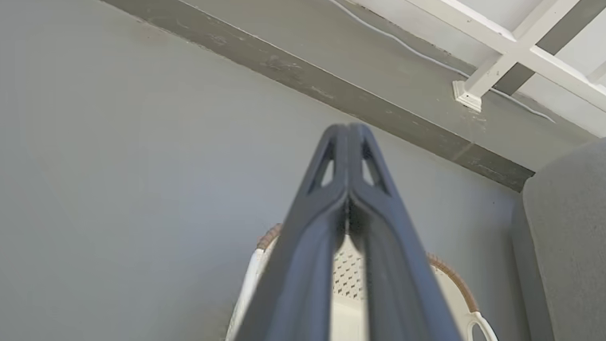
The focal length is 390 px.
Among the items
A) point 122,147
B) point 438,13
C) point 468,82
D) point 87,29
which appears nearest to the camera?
point 122,147

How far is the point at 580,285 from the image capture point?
54.1 centimetres

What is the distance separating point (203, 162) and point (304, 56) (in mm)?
289

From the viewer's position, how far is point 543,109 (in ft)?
3.448

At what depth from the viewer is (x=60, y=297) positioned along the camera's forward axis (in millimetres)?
453

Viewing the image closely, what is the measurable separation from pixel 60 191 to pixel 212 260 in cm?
20.7

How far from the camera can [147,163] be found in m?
0.573

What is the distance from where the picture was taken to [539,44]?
935 mm

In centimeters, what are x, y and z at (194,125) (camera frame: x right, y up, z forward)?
(-17.5, 7.4, 64.1)

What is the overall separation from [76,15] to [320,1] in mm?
501

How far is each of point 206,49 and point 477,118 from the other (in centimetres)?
61.7

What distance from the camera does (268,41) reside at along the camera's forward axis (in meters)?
0.714

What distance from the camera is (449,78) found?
924 mm

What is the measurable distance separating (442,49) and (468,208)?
1.490ft

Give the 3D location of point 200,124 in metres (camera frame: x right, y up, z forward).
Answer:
(-0.167, 0.076, 0.644)

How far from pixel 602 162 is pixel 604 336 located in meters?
0.258

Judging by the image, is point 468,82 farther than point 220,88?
Yes

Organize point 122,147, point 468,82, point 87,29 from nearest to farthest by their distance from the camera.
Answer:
point 122,147
point 87,29
point 468,82

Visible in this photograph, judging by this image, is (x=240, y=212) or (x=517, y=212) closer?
(x=240, y=212)

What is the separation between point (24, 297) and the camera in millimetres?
439

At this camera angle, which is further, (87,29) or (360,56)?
(360,56)

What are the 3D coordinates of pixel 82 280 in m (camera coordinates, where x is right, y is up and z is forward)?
(-0.247, -0.122, 0.470)

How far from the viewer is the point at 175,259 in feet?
1.710
